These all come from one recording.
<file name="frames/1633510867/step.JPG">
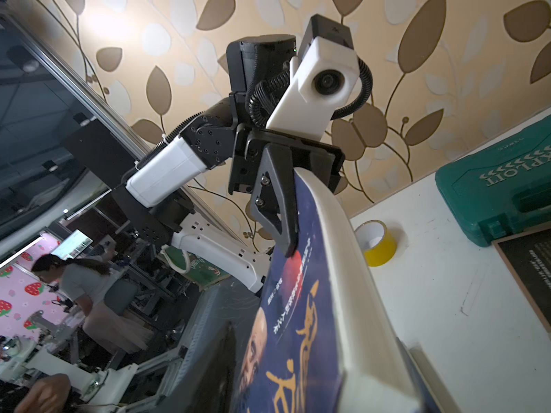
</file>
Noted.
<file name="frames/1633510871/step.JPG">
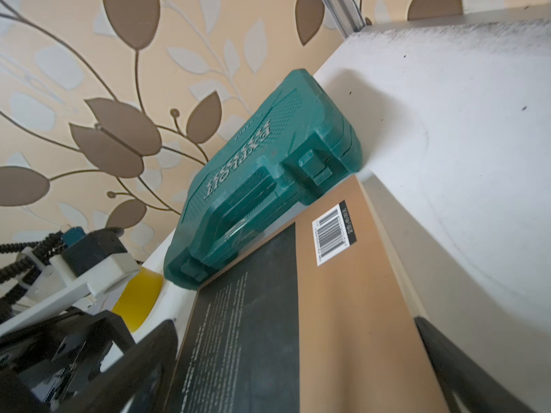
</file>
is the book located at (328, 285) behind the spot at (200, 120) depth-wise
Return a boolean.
false
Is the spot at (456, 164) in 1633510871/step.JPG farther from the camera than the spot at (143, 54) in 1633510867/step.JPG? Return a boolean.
false
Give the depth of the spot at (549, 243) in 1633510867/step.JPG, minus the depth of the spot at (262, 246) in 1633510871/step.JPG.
8.7cm
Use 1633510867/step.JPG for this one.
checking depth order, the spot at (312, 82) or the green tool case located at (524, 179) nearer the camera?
the spot at (312, 82)
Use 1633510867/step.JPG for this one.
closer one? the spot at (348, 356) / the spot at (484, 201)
the spot at (348, 356)
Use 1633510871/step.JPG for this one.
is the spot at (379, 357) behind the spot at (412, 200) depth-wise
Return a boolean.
false
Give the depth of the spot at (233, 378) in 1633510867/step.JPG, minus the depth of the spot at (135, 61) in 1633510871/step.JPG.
-35.4cm
